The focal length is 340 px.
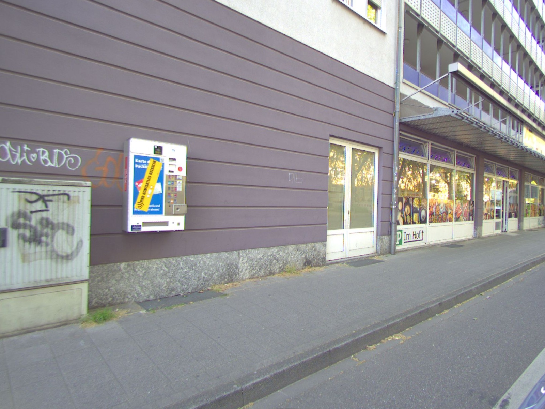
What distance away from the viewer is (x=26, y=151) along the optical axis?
3473 mm

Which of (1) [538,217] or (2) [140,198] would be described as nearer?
(2) [140,198]

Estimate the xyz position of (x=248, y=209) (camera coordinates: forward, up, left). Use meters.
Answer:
(5.25, -0.07, 0.37)

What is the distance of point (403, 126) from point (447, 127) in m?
1.56

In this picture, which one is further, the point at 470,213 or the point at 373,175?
the point at 470,213

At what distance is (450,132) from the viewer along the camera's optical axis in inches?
373

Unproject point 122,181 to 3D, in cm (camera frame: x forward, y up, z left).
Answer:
(408, 26, 176)

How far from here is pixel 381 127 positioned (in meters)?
7.64

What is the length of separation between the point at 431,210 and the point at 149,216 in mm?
8353

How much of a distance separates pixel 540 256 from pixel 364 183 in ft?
17.6

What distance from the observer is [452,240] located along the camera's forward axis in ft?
34.7

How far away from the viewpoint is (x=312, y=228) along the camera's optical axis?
6.25 metres

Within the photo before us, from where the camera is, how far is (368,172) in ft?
25.1

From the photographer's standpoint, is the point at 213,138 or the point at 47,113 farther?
the point at 213,138

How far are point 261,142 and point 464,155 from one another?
9.92 meters

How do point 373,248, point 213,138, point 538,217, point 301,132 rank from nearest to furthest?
point 213,138
point 301,132
point 373,248
point 538,217

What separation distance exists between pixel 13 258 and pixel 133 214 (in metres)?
1.11

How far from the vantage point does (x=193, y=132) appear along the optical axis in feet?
15.2

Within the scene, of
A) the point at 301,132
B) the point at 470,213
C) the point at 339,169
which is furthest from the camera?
the point at 470,213

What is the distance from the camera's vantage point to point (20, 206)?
3.18 m

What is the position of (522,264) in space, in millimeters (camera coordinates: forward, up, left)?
(7364, -1314, -5642)

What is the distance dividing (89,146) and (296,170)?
3202mm

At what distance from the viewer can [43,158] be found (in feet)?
11.7
